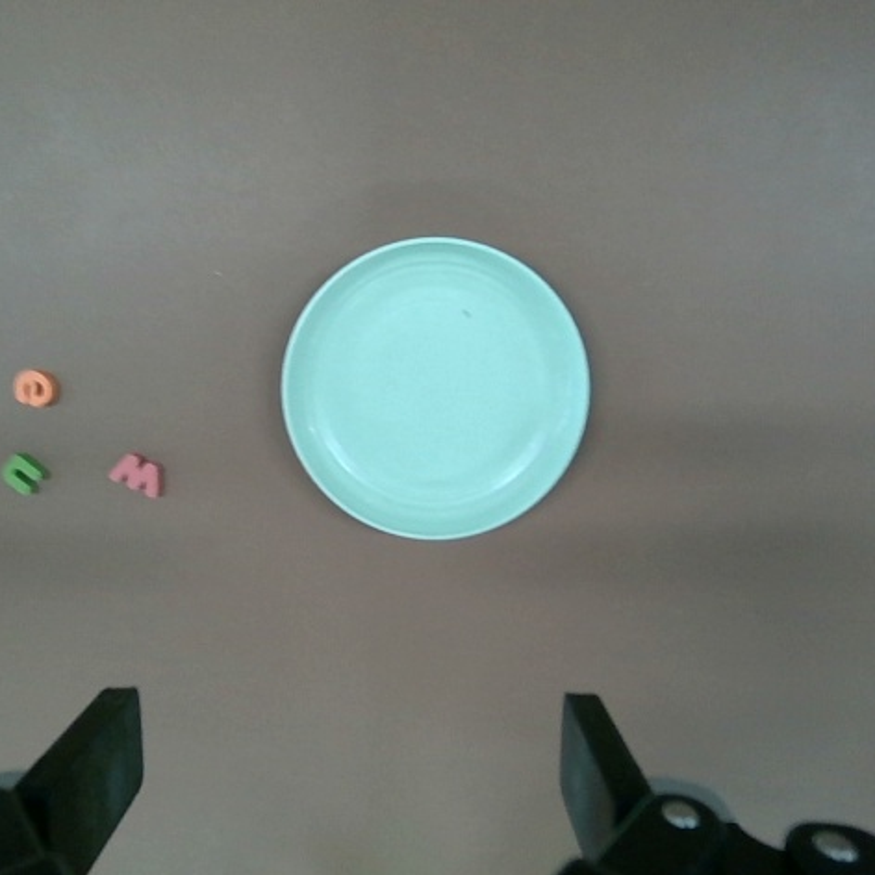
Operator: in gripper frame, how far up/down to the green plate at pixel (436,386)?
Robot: Up by 63 millimetres.
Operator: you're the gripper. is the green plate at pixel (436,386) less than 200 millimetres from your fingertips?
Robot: No.
